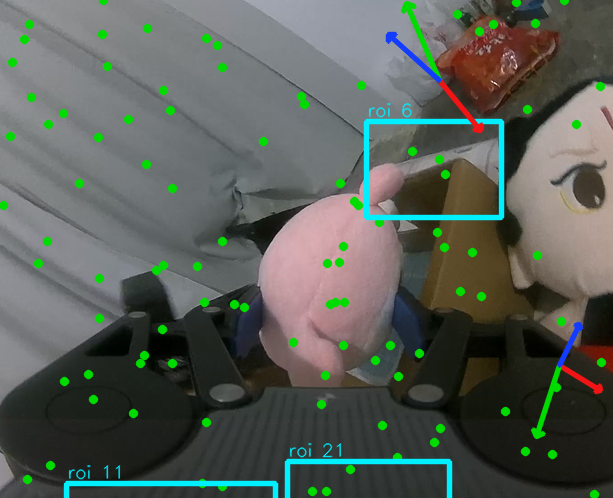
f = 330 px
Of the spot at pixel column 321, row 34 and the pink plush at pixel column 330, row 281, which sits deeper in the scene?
the spot at pixel column 321, row 34
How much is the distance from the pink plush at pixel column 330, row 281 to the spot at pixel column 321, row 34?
151.1 cm
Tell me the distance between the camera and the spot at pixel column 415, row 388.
6.1 cm
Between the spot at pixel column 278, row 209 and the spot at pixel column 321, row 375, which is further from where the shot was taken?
the spot at pixel column 278, row 209
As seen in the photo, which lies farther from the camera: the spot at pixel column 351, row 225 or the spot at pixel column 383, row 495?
the spot at pixel column 351, row 225
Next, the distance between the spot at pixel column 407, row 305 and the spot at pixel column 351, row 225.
3.6 cm
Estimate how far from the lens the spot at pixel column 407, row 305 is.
11.6 cm
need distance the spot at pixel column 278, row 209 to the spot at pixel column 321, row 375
148.2 cm
